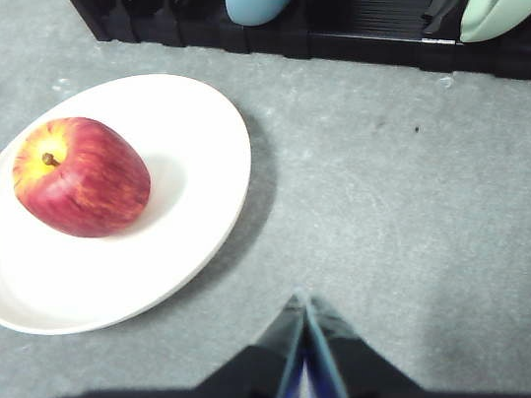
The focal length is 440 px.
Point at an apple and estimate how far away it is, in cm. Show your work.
Location: (80, 177)
Opposite edges: (49, 224), (114, 131)
Size in pixels = √((114 - 49)² + (224 - 131)²) = 113 px
Real size ≈ 6.5 cm
Distance from the camera = focal length × real size / size in pixels = 440 × 6.5 / 113 = 25.3 cm
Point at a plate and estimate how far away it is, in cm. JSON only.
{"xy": [54, 283], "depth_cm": 27.6}
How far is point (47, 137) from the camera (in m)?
0.259
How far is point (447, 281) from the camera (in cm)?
23.8
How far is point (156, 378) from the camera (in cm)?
24.3
